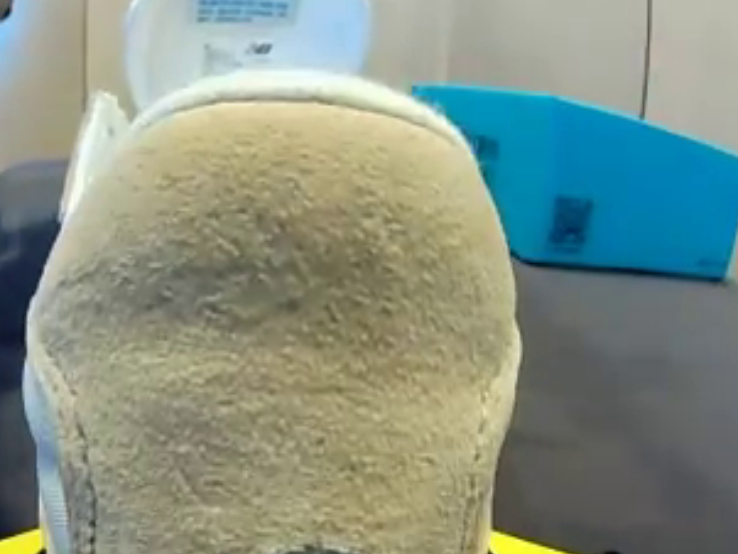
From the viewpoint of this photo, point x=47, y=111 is 164.4 centimetres away.
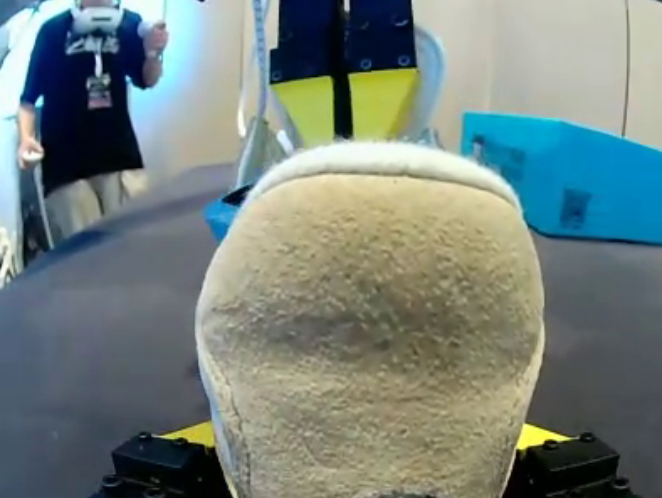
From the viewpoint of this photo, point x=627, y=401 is 12.9 centimetres away.
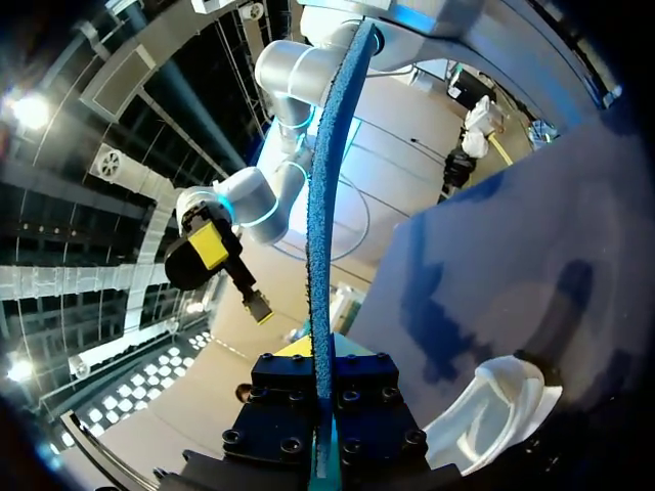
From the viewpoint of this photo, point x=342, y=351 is 9.3 centimetres away.
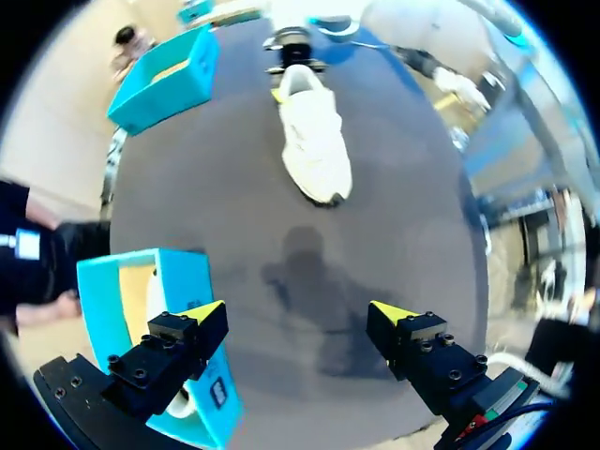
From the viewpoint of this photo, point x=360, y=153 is 37.7 centimetres away.
